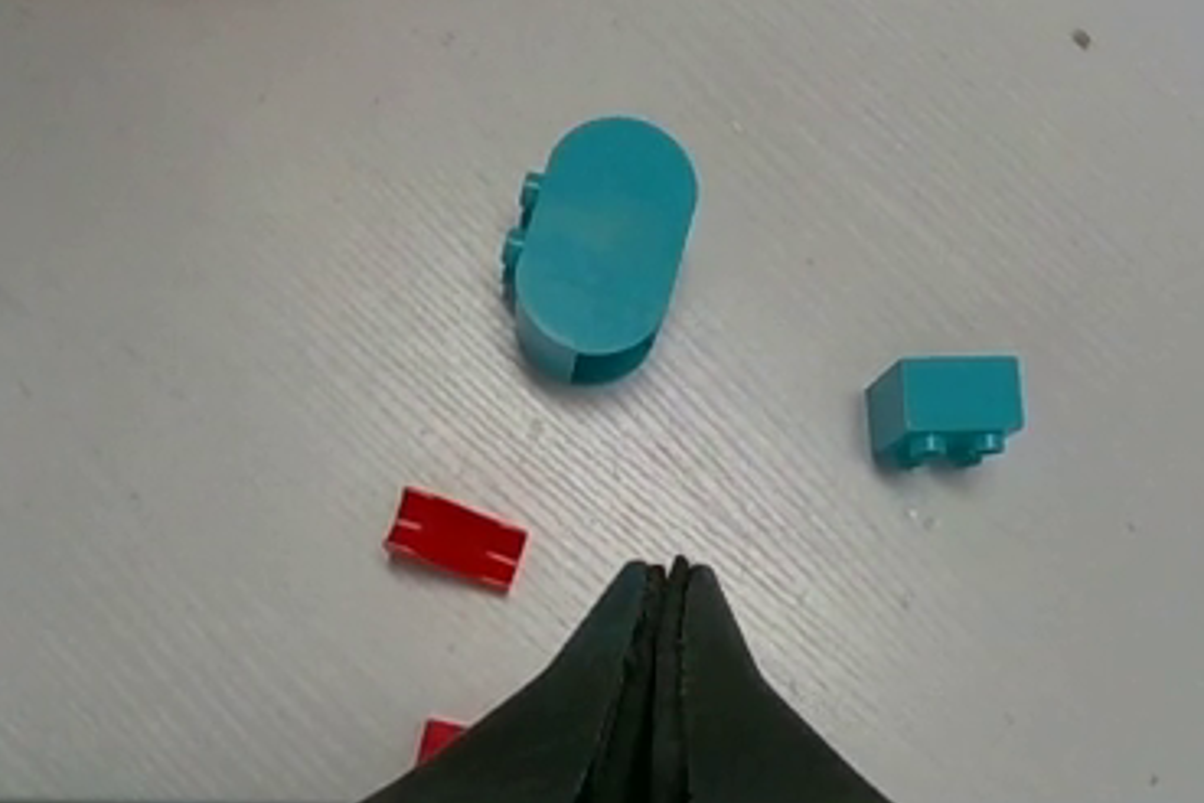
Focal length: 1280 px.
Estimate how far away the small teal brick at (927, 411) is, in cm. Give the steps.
Physical size ≈ 4.0 cm
Opposite edges: (870, 415), (1023, 407)
Size in pixels = √((1023 - 870)² + (415 - 407)²) = 153 px
Distance from the camera = focal length × physical size / size in pixels = 1280 × 4.0 / 153 = 33.5 cm
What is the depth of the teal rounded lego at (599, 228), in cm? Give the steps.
Physical size ≈ 6.8 cm
Opposite edges: (558, 380), (630, 119)
Size in pixels = √((630 - 558)² + (380 - 119)²) = 271 px
Distance from the camera = focal length × physical size / size in pixels = 1280 × 6.8 / 271 = 32.1 cm
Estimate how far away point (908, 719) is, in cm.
33.5
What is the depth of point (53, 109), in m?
0.333
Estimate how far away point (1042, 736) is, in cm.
34.0
